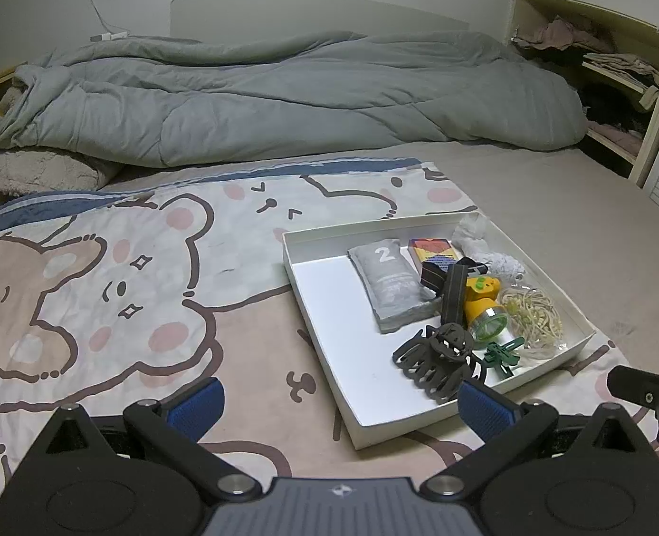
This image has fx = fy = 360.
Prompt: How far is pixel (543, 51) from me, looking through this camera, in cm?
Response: About 108.5 centimetres

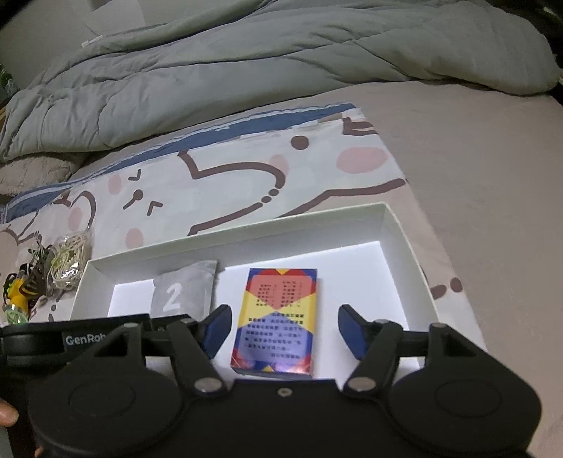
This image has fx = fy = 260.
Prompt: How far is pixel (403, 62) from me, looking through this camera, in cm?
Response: About 44.1 centimetres

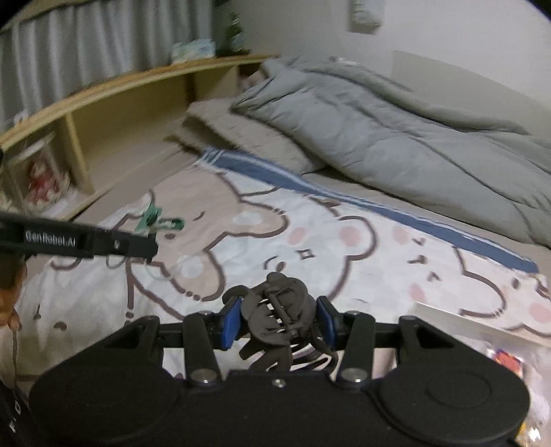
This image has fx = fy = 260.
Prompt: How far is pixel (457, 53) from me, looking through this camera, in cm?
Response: About 65.5 centimetres

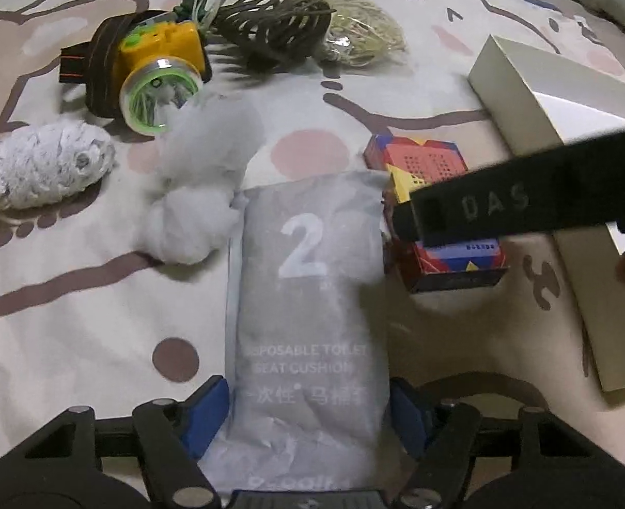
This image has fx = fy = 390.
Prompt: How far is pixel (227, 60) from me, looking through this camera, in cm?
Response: About 25.5 centimetres

